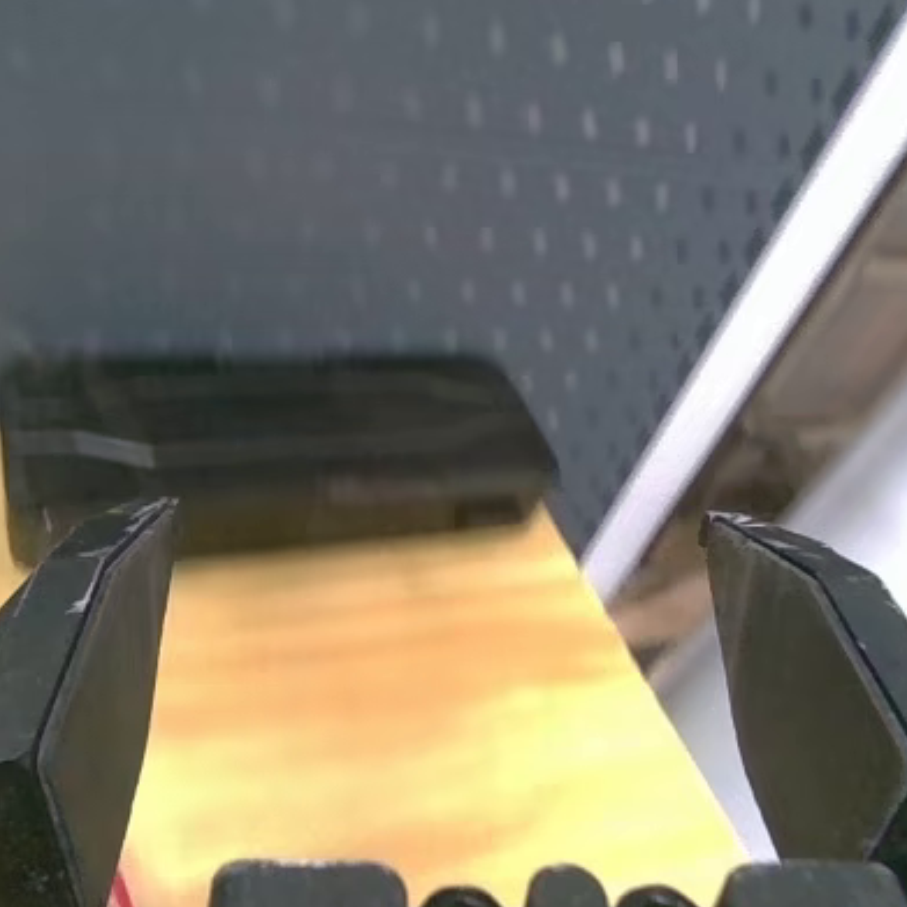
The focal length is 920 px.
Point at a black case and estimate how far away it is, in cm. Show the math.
Location: (265, 451)
Opposite edges: (2, 462), (544, 438)
Size in the image = √((544 − 2)² + (462 − 438)²) = 543 px
True size ≈ 19.9 cm
Depth = focal length × true size ÷ size in the image = 920 × 19.9 ÷ 543 = 33.7 cm
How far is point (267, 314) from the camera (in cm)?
35.2
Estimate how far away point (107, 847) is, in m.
0.091
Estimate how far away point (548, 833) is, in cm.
27.3
